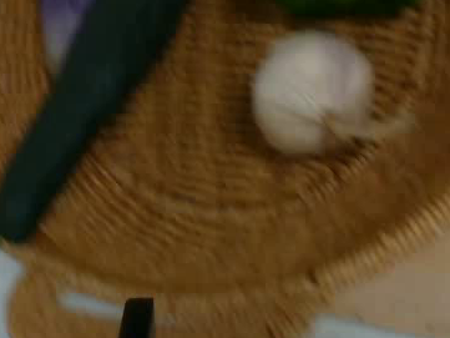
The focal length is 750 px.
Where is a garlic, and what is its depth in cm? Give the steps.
Location: (313, 82)
Endpoints: (309, 31), (317, 153)
Size in the image = √((317 − 309)² + (153 − 31)²) = 122 px
Physical size ≈ 4.7 cm
Depth = focal length × physical size / size in the image = 750 × 4.7 / 122 = 28.9 cm
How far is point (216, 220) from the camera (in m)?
0.323
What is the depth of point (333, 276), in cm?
27.0
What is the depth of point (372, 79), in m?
0.297
